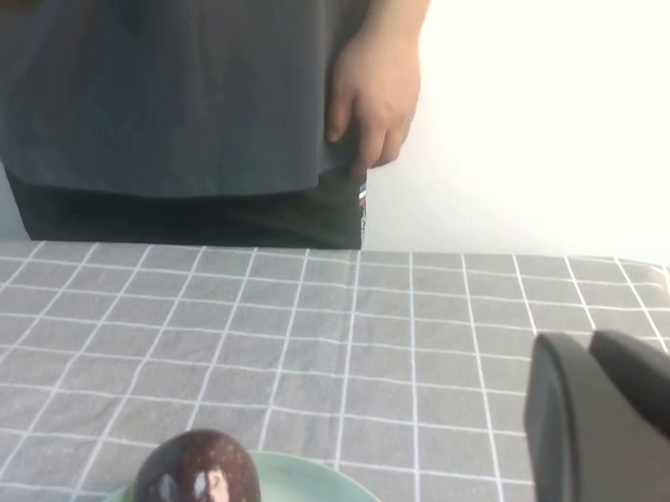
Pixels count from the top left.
Input: Can you tell how much farther the camera is from the spot at pixel (539, 153) than from the spot at pixel (105, 265)?
a. 5.8 centimetres b. 2.7 centimetres c. 27.6 centimetres d. 12.7 centimetres
Output: d.
Input: What depth would a depth sensor at the camera report for the spot at pixel (455, 353)?
a. 33.1 centimetres b. 52.3 centimetres c. 82.8 centimetres d. 20.9 centimetres
Output: b.
Input: Looking at this photo, what's the depth of the spot at pixel (648, 61)?
a. 147.1 centimetres b. 67.3 centimetres
Output: b.
